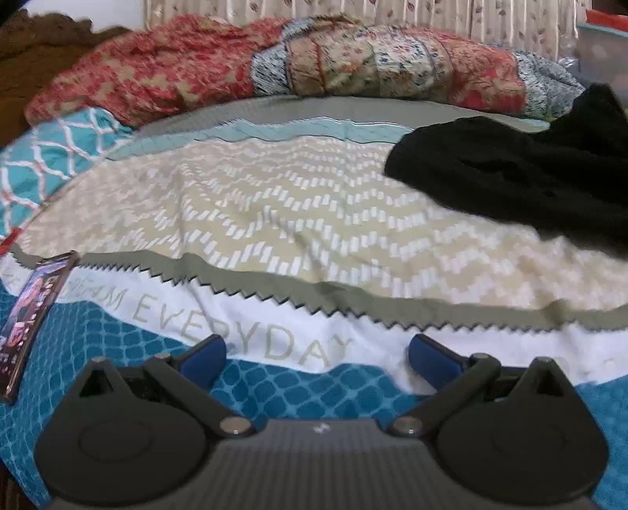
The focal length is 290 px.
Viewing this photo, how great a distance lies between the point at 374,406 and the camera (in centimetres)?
11.2

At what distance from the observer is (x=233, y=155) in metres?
0.328

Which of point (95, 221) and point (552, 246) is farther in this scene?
point (95, 221)

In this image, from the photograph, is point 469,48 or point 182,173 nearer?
point 182,173

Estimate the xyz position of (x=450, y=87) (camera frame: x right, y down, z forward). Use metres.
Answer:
(0.282, -0.399, 0.501)

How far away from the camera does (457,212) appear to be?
9.09 inches

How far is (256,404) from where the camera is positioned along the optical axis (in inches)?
4.44

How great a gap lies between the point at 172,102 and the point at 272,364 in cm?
63.6

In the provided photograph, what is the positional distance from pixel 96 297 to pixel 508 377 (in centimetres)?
22.6

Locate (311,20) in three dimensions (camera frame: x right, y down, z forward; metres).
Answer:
(-0.030, -0.744, 0.634)

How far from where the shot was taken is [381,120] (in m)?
0.421

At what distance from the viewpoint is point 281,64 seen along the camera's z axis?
19.45 inches

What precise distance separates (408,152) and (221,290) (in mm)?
210

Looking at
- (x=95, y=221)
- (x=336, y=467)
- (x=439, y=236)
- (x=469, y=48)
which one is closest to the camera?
(x=336, y=467)

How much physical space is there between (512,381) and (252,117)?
20.70 inches

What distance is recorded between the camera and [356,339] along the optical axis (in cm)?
13.9

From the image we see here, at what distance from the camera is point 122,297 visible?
0.151 meters

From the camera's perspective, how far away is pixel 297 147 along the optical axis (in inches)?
13.27

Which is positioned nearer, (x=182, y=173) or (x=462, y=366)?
(x=462, y=366)

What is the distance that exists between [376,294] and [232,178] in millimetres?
192

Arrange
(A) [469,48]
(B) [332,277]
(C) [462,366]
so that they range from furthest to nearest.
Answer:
1. (A) [469,48]
2. (B) [332,277]
3. (C) [462,366]

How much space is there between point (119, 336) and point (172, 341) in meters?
0.037

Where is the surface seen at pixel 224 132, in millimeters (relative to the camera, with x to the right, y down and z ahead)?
(-155, -220, 412)
